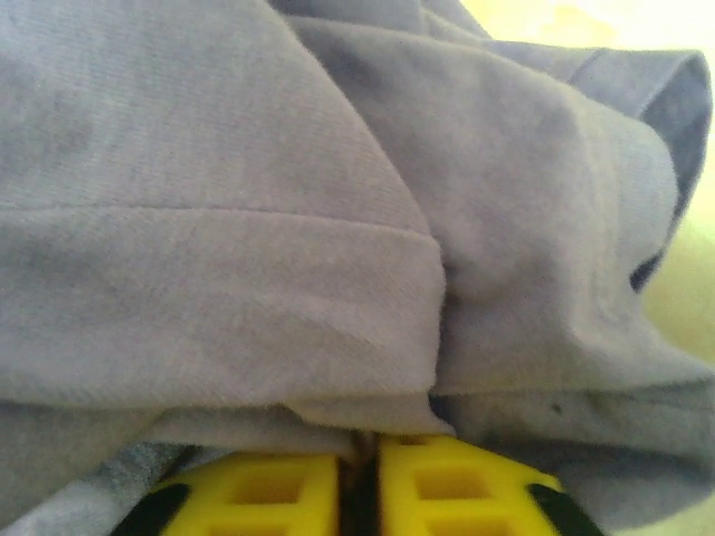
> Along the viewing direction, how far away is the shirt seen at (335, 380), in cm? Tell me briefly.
The z-distance from the camera to the shirt seen at (335, 380) is 6.0 cm.
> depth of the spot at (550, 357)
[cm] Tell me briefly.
The spot at (550, 357) appears at a camera distance of 6.5 cm.
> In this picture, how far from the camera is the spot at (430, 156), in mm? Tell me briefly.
In this image, the depth of the spot at (430, 156) is roughly 68 mm.
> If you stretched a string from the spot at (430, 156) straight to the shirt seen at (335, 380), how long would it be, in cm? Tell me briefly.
The spot at (430, 156) and the shirt seen at (335, 380) are 3.7 cm apart.
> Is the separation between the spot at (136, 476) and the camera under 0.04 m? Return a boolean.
false
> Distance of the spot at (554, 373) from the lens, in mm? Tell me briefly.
The range from the camera to the spot at (554, 373) is 67 mm.
